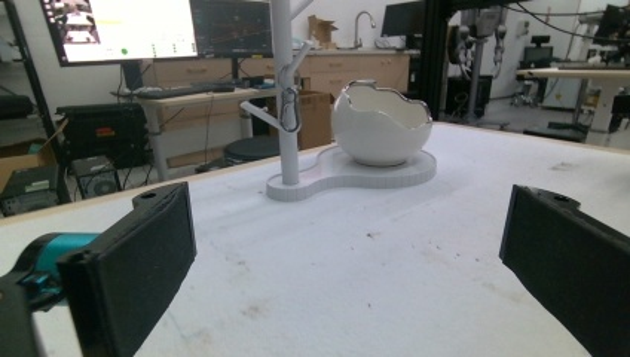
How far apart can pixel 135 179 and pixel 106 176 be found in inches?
32.54

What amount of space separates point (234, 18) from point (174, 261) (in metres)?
1.959

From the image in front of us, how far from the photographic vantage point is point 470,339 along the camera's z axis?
18.6 centimetres

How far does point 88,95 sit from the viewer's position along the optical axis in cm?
258.6

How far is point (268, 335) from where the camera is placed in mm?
192

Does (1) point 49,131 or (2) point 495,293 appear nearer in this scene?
(2) point 495,293

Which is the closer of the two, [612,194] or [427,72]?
[612,194]

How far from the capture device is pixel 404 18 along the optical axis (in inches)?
133.31

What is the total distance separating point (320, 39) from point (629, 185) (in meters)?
3.219

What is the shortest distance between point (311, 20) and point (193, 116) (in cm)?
194.7

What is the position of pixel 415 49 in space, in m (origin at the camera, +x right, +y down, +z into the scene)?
(1.097, -1.409, 3.522)

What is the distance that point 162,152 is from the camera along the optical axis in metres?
1.745

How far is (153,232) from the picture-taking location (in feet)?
0.234

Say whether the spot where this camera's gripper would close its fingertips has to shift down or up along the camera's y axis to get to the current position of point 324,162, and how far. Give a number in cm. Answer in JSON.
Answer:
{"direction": "up", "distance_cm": 2.9}

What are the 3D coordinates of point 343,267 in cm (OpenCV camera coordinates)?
(2.3, 6.9, 25.2)

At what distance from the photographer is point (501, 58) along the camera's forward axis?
13.411 feet

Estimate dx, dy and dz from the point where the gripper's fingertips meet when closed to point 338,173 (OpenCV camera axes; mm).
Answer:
(19, -14, 296)

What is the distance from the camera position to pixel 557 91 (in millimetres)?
4138

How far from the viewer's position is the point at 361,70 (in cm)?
320.6

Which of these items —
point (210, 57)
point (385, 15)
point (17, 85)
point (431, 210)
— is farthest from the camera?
point (385, 15)

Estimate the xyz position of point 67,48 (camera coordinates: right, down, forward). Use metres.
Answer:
(-1.034, -0.543, 1.335)

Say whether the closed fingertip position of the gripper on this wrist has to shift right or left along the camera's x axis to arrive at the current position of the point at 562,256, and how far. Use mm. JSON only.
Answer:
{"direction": "right", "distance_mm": 47}

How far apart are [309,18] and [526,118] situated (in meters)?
2.671

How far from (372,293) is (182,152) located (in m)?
1.822

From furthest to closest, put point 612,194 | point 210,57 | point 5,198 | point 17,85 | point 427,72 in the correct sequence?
1. point 17,85
2. point 210,57
3. point 427,72
4. point 5,198
5. point 612,194

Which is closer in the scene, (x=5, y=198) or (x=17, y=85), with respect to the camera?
(x=5, y=198)

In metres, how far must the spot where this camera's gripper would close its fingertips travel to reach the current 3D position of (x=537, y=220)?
0.057
